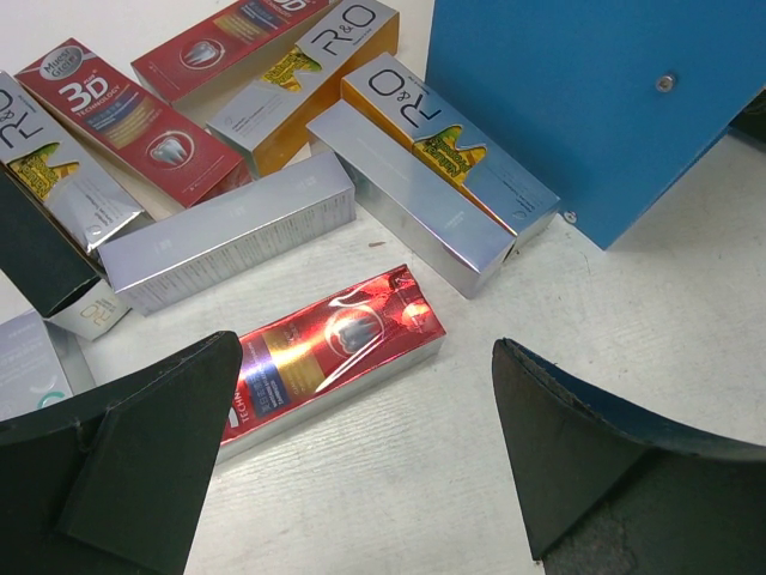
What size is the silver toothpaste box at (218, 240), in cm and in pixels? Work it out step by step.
Physical size ~ 16.5 cm
Edge pixels: (113, 285), (352, 184)
Size in the image = sqrt((352 - 113)**2 + (285 - 184)**2) = 259 px
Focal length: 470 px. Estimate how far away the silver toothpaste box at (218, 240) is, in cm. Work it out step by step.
Depth = focal length * physical size / size in the image = 470 * 16.5 / 259 = 29.9 cm
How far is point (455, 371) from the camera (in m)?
0.315
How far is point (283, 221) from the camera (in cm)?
31.3
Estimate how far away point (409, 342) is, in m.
0.280
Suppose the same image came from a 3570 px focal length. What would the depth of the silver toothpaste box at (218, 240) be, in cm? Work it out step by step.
Depth = focal length * physical size / size in the image = 3570 * 16.5 / 259 = 227.4 cm
